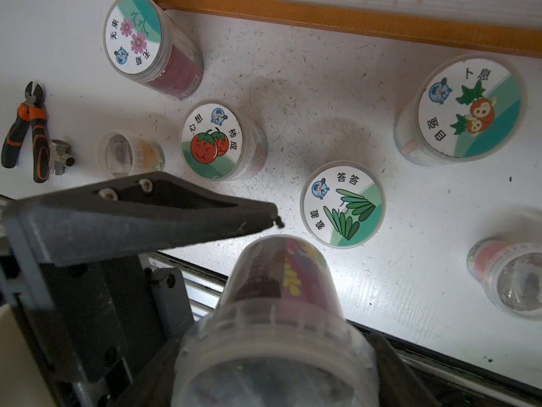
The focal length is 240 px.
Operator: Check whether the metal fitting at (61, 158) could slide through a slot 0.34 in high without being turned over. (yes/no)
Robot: No
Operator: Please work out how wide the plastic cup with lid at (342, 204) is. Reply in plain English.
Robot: The physical width of the plastic cup with lid at (342, 204) comes out to 3.2 in.
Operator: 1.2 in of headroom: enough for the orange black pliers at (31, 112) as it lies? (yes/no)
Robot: Yes
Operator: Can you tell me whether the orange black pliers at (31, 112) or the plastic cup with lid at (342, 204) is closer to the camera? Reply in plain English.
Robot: For the orange black pliers at (31, 112) versus the plastic cup with lid at (342, 204), closer to the camera is the plastic cup with lid.
